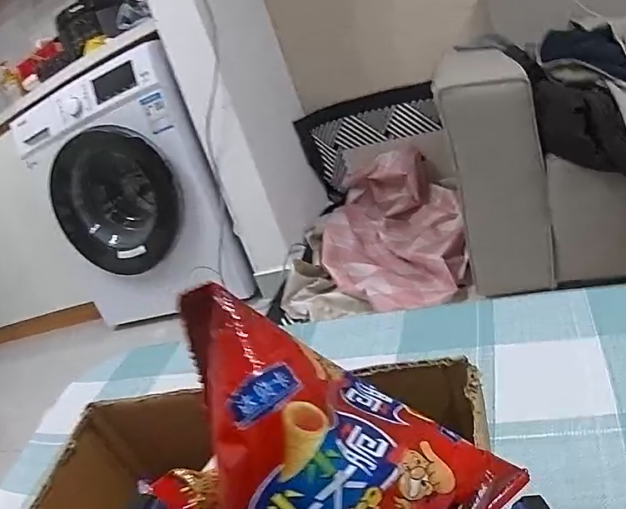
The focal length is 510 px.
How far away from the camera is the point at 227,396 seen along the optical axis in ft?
0.332

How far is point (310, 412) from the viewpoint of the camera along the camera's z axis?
0.102 metres

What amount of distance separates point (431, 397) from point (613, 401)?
0.155 m

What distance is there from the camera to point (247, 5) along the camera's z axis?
1493 millimetres

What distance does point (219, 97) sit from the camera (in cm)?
137.7

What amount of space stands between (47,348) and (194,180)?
1048 mm

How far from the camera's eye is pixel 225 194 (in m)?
1.545

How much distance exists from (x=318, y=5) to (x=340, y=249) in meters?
0.844

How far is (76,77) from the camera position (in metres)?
1.399

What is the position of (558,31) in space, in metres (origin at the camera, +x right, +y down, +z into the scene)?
(0.668, -0.677, 1.245)

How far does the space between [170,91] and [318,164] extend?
66.8 cm

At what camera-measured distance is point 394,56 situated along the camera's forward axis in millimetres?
1641

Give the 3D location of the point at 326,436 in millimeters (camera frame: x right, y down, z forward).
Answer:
(3, 37, 100)

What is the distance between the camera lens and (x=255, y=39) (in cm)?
153.3

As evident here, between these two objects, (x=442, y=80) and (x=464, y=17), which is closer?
(x=442, y=80)

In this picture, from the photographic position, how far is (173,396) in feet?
0.733

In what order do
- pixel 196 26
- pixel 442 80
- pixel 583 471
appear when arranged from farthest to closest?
1. pixel 196 26
2. pixel 442 80
3. pixel 583 471

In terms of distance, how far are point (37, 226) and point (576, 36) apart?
185.8cm

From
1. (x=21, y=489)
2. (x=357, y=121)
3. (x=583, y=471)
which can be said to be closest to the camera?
(x=583, y=471)

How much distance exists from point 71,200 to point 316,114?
0.888m

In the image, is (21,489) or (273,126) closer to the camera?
(21,489)

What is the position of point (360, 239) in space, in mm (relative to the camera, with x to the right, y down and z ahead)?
(154, -50, 1661)

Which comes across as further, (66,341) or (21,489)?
(66,341)
